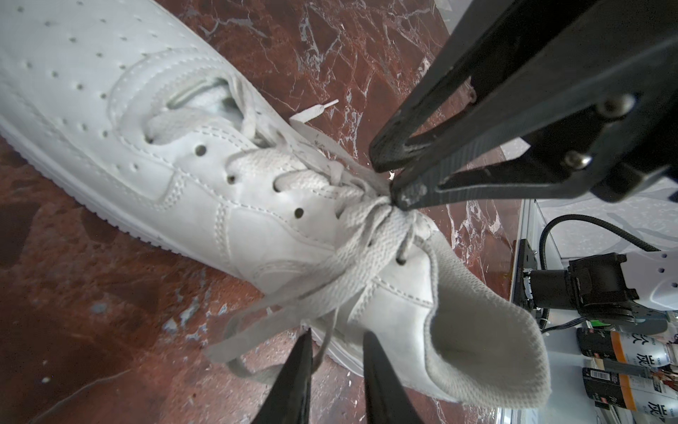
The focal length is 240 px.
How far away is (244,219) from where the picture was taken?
3.39 inches

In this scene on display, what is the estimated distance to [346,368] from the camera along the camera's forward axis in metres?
0.182

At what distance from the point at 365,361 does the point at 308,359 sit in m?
0.020

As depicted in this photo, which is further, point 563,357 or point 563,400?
point 563,357

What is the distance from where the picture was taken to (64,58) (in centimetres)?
7.6

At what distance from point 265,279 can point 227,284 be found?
0.066 meters

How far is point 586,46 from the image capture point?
60 millimetres

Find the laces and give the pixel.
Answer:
[366, 235]

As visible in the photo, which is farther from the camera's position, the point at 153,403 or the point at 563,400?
the point at 563,400

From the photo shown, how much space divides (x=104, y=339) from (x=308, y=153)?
122mm

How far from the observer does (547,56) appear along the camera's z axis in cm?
6.5

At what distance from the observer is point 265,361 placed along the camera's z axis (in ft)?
0.488

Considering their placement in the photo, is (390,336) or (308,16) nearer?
(390,336)

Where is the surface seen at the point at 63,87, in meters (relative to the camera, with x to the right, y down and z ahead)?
(-0.088, -0.037, 0.076)

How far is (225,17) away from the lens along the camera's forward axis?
0.179m

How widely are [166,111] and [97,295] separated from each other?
92 mm

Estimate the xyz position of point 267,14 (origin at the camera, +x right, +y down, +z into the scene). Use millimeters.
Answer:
(-60, -158, 204)

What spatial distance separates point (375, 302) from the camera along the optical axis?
0.287ft
